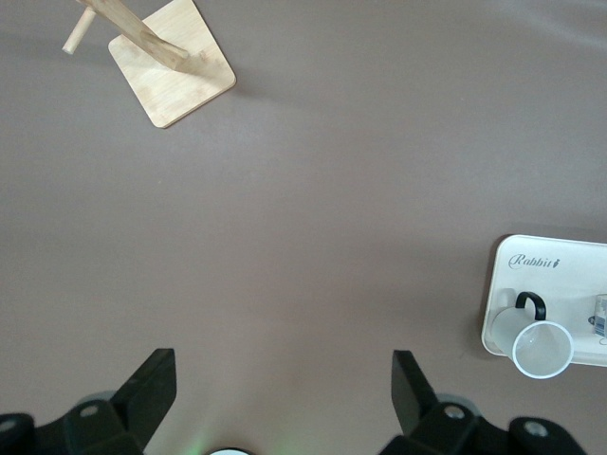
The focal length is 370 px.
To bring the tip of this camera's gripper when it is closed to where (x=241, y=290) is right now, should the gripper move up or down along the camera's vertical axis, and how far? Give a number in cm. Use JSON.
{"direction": "down", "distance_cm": 4.4}

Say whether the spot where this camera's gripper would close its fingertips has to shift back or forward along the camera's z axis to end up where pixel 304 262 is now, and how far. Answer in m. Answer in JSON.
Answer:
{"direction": "forward", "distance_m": 0.486}

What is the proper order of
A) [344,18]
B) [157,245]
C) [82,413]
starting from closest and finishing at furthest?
[82,413] < [344,18] < [157,245]

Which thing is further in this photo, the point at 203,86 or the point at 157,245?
the point at 157,245

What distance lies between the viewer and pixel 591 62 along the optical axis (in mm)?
596

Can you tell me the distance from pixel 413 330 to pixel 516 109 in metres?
0.418

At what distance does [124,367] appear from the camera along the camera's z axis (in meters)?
0.683

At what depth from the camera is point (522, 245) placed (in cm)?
63.3

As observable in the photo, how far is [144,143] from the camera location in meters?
0.629

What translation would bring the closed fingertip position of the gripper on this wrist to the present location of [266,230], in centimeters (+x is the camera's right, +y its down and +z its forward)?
(-6.0, -6.3, 48.0)

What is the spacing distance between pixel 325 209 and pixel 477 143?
0.917 feet

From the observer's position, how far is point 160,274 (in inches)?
25.93

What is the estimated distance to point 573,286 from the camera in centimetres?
64.4

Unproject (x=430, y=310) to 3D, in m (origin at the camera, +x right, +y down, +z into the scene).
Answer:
(0.221, 0.142, 0.657)

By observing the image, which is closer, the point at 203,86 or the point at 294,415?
the point at 203,86

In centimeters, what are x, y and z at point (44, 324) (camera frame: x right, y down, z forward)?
(-48.7, 17.3, 67.5)

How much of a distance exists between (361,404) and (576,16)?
751 mm

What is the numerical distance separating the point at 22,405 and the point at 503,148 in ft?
3.273

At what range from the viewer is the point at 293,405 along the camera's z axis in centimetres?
68.6

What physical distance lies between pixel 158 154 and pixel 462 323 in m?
0.614

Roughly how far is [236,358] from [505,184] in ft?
1.866

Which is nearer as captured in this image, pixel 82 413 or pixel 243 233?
pixel 82 413

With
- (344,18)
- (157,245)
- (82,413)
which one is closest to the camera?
(82,413)

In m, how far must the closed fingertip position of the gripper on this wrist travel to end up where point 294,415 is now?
0.598

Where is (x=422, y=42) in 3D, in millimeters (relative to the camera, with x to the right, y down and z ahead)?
(190, -310, 597)

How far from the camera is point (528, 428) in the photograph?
0.096m

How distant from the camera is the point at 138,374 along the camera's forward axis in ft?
0.413
